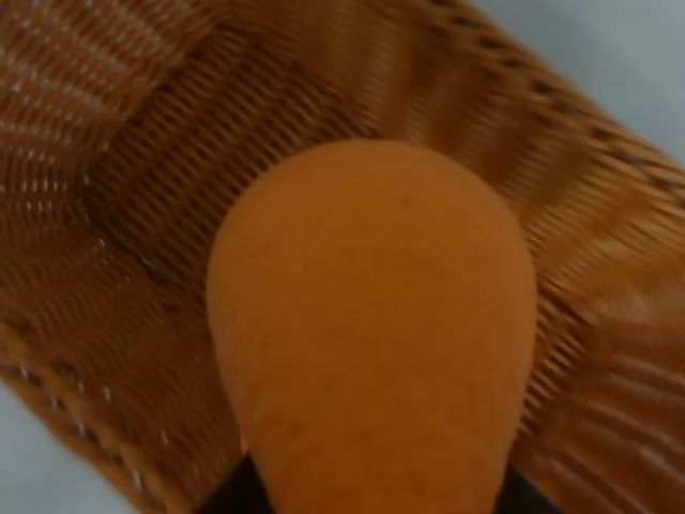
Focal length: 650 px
Query: how far is the spot at (20, 432) from the spot at (660, 45) in real life
[centimetres] Round it.
Result: Somewhere around 33 cm.
Query: In the actual world, the spot at (598, 73) is how far from the spot at (632, 41) in centimetres? Round it.
Result: Around 2 cm.
Query: Calculate the distance from the spot at (665, 82) to the spot at (656, 19). [centimetres] Round it.
Result: Somewhere around 3 cm.
Query: How far does the spot at (632, 41) lie from the point of view of this shot in centimetres? Round it.
Result: I'd say 29 cm.
Query: From the camera, how far is the spot at (665, 82) in centimetres? Round it.
Result: 29 cm.
Query: Can you tell how far the spot at (656, 19) is from the camera in centimetres? Round it.
Result: It's 29 cm away.
Query: From this vantage point, how far off is the spot at (660, 45) in centimetres? Round it.
Result: The camera is 29 cm from the spot at (660, 45).
Query: Tell me the distance from the viewpoint to the spot at (20, 432). [centimetres] Round it.
Result: Somewhere near 30 cm.
